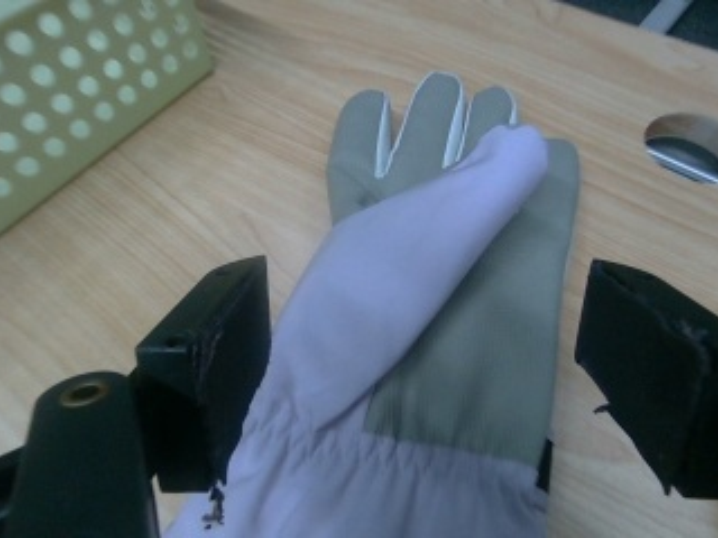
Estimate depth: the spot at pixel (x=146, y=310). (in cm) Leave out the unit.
21.3
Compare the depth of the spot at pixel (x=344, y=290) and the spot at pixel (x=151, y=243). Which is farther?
spot at pixel (x=151, y=243)
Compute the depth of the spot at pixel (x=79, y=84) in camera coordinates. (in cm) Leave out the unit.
23.1
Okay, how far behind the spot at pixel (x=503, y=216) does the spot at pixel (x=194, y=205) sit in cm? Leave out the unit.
7.1
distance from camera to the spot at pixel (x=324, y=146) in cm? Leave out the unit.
25.9
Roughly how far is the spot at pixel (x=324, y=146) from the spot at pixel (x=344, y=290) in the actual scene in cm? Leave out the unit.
11.3
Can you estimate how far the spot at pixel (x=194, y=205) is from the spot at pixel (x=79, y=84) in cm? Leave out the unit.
7.5
